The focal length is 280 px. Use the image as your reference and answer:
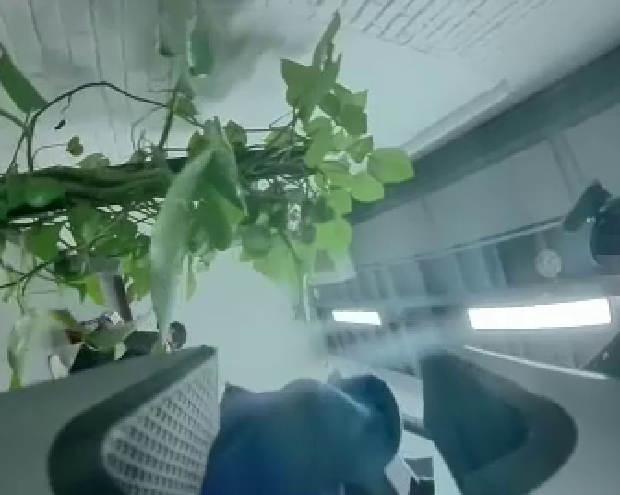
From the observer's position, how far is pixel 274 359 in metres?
5.100

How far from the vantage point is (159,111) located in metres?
0.777

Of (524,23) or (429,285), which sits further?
(429,285)

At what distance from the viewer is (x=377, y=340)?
14.827ft

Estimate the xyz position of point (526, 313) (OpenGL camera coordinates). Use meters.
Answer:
(1.844, -0.611, -2.017)

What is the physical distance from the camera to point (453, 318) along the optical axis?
3094 mm

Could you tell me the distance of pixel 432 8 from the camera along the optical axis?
637mm

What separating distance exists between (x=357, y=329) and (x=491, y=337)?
100.61 inches

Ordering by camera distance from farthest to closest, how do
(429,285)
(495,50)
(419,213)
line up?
(429,285), (419,213), (495,50)

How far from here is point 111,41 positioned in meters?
0.475

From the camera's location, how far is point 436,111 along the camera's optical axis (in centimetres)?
152.0

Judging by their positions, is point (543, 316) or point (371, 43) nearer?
point (371, 43)

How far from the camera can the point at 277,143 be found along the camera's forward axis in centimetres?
70.3

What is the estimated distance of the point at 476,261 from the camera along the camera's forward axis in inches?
103.00

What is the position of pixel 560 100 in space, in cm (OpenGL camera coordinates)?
(189.3, 106.9, -147.7)

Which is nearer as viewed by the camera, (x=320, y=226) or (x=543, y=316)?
(x=320, y=226)

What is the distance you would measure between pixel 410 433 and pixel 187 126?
11.820ft

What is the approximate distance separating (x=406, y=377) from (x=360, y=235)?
7.741ft

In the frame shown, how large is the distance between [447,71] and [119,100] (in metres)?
1.322

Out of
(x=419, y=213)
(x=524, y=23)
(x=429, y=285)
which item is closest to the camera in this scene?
(x=524, y=23)

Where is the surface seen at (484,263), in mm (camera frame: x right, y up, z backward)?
(1756, -192, -2544)

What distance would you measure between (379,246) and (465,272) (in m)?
1.033

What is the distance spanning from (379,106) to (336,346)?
5.306m
